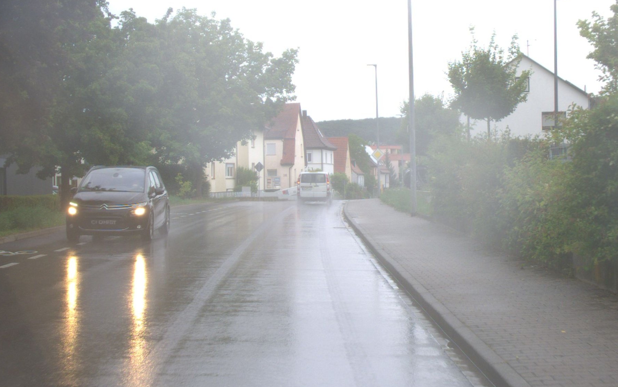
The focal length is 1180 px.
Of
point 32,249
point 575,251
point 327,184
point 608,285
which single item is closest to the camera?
point 608,285

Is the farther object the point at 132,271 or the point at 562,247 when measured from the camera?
the point at 132,271

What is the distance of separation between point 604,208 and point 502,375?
5020 mm

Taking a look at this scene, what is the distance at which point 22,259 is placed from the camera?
1912 centimetres

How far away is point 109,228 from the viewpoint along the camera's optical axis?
2540 centimetres

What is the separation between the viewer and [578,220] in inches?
513

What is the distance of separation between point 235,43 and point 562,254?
176 ft

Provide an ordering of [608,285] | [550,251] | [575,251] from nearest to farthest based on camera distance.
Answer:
[608,285], [575,251], [550,251]

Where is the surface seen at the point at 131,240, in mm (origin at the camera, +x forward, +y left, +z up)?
(25140, 3787, -982)

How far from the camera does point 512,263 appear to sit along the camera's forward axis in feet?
57.4

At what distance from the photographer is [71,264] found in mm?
35190

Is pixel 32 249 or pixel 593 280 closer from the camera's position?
pixel 593 280

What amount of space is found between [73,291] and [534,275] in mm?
22123

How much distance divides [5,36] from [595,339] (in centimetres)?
1746

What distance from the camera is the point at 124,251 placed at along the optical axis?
83.4 ft

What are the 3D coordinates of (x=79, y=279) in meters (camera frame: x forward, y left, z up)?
(35.18, 6.82, -2.55)

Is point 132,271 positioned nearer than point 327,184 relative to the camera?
Yes

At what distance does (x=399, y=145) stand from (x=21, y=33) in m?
49.3

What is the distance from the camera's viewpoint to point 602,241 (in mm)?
13073

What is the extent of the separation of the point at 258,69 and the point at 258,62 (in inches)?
139

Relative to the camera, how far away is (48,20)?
24203 mm

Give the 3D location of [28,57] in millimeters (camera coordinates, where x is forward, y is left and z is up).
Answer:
(24573, 5837, 2805)

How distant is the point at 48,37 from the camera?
25.2m
